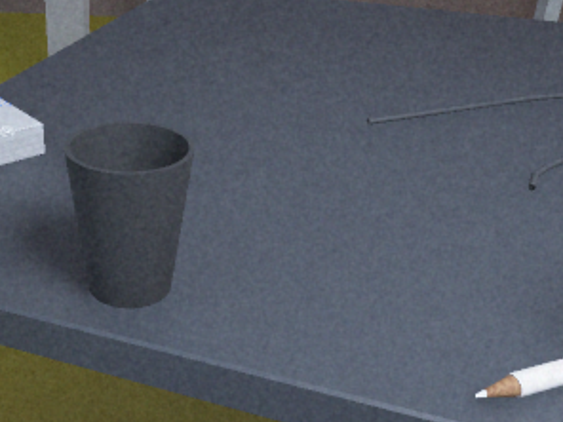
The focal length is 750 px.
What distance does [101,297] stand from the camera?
0.420m

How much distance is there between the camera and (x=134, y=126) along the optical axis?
42.8cm

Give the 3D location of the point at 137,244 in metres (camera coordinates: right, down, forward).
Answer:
(-0.077, 0.018, 0.395)

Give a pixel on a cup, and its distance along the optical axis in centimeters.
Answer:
(130, 208), 38.1 centimeters

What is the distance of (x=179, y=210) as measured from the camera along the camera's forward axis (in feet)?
1.329

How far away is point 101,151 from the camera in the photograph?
425mm

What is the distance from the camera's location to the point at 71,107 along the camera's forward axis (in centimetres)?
68.6

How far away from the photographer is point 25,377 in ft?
4.036

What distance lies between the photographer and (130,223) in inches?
15.20

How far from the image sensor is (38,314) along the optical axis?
1.331ft

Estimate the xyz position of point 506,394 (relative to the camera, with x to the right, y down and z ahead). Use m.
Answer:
(0.107, 0.089, 0.384)
